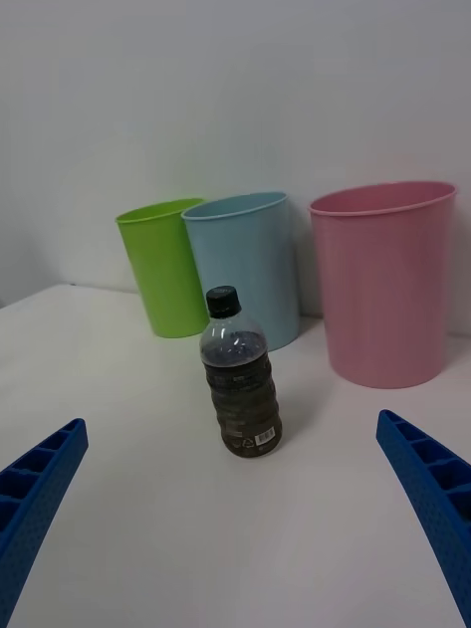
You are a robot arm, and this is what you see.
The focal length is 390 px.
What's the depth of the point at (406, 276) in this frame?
Around 424 mm

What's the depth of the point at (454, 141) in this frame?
Around 464 mm

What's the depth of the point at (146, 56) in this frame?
Around 649 mm

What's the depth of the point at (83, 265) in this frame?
Around 1071 mm

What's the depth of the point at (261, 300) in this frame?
Around 588 mm

